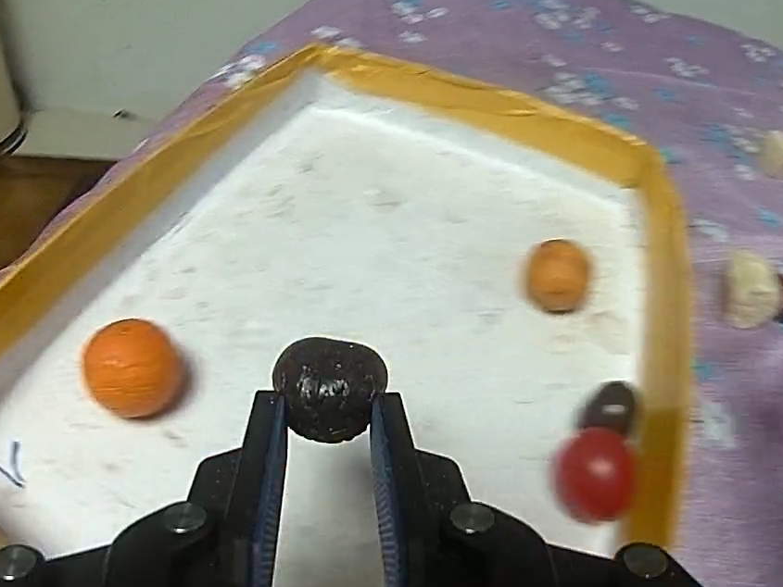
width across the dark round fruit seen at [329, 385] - 2.3 cm.
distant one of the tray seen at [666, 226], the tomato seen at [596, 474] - The tray.
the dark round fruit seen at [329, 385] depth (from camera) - 12.1 cm.
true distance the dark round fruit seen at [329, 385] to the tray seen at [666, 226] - 20.2 cm.
